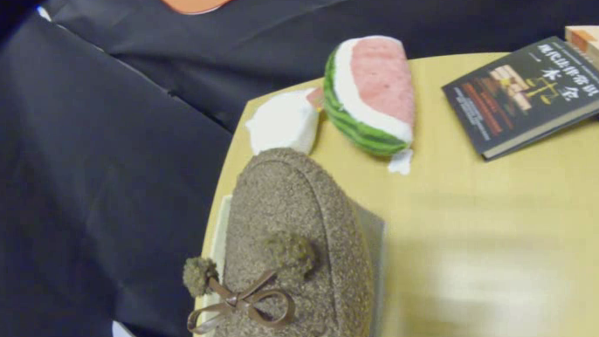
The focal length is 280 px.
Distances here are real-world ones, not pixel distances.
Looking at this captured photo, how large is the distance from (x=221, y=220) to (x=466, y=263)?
1.197 feet

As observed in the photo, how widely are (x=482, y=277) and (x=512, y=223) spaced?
100 millimetres

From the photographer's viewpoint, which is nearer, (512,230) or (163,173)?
(512,230)

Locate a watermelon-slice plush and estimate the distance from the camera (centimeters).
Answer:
(373, 95), 41.8 centimeters

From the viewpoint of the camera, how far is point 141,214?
93.3cm

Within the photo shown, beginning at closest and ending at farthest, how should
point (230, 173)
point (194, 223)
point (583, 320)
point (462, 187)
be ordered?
point (583, 320)
point (462, 187)
point (230, 173)
point (194, 223)

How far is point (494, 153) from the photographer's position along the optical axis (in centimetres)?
34.9

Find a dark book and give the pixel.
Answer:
[528, 95]

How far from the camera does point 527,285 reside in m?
0.244

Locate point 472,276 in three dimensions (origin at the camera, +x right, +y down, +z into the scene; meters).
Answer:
(0.230, 0.161, 0.299)

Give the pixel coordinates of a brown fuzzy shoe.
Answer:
(290, 252)

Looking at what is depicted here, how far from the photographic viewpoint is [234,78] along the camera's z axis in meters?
0.897

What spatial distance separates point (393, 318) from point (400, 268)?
87 mm

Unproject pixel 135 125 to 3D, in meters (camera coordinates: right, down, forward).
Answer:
(-0.602, -0.210, 0.884)

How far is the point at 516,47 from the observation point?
1.642ft

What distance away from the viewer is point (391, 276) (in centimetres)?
36.5

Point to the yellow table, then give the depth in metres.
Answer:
(539, 270), 0.245 metres

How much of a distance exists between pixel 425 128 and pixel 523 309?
0.381 meters

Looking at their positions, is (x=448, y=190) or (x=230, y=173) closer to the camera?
(x=448, y=190)

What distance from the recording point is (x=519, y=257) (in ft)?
0.894

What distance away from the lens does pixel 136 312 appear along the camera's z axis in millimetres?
862
